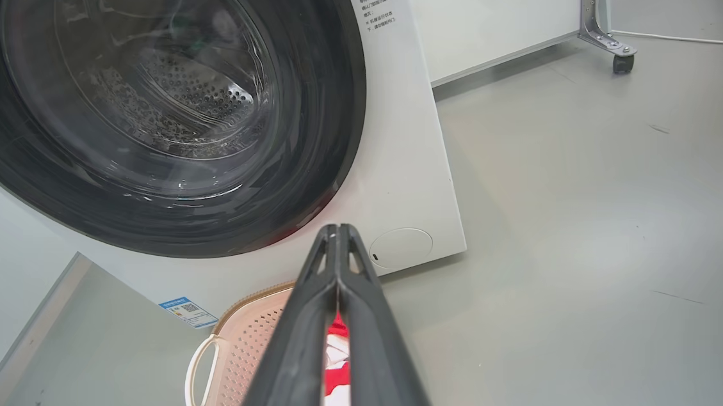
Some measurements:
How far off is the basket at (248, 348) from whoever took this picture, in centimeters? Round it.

52 cm.

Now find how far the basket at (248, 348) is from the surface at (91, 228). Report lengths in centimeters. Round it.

That's roughly 31 cm.

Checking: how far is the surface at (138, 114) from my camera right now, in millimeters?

Around 421 mm.

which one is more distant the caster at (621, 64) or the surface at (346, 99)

The caster at (621, 64) is farther.

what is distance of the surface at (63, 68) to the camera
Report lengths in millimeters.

Close to 367 mm.

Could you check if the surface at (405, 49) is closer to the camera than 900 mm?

yes

